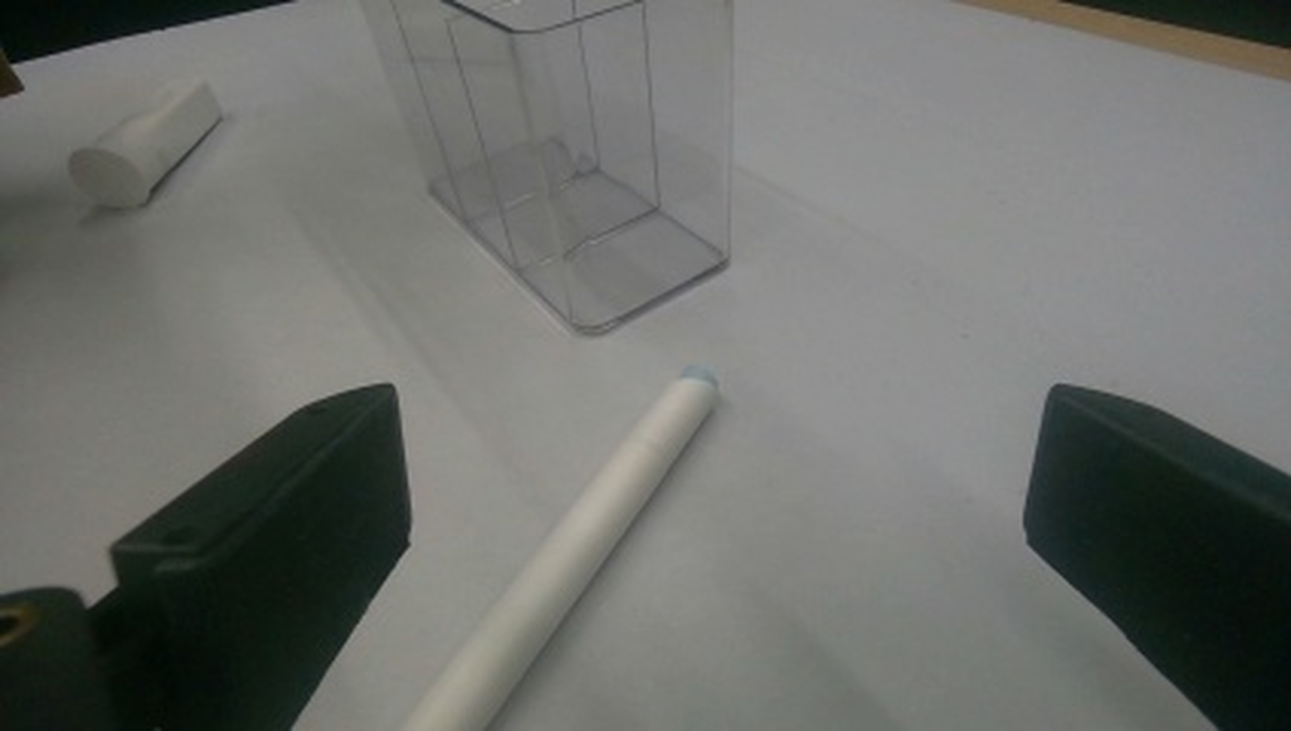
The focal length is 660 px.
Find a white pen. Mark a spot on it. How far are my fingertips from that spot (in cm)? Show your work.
Where the fingertips would meet: at (697, 404), depth ≈ 11.2 cm
White pen: at (580, 534), depth ≈ 13.8 cm
Forward = object depth − fingertip depth = 13.8 − 11.2 = 2.6 cm
Right of the fingertips ≈ -2.2 cm
Down from the fingertips ≈ 2.9 cm
Total distance = √(forward² + right² + down²) = √(2.6² + (-2.2)² + 2.9²) = 4.5 cm
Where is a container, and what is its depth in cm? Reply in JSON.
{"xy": [580, 169], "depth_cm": 16.1}
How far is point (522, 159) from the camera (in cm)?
16.6
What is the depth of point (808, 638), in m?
0.130
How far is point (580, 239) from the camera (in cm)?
17.4
